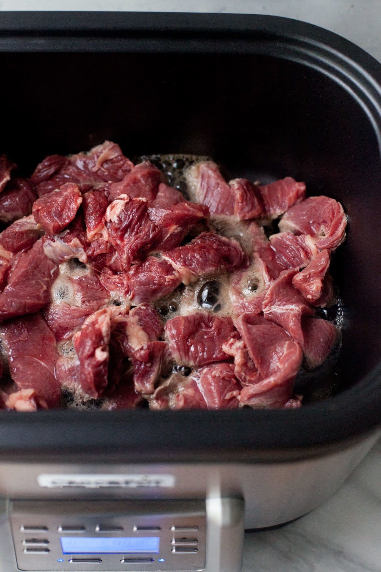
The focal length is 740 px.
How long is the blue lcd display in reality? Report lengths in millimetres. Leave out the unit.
60

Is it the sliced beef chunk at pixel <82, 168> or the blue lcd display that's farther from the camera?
sliced beef chunk

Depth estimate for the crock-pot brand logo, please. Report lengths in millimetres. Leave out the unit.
424

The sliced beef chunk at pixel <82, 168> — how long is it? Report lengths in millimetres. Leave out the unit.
83

